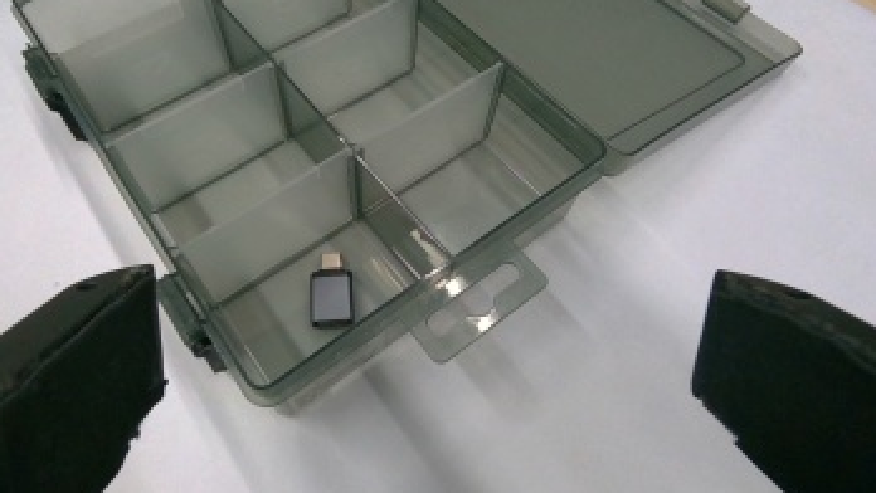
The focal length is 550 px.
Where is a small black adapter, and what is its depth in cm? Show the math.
Location: (333, 300)
Edges: (310, 290), (351, 290)
Apparent size = 351 − 310 = 41 px
Actual size ≈ 1.4 cm
Depth = focal length × actual size ÷ apparent size = 550 × 1.4 ÷ 41 = 18.8 cm
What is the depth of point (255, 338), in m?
0.19
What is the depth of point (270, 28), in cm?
24.0
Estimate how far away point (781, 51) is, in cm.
24.3
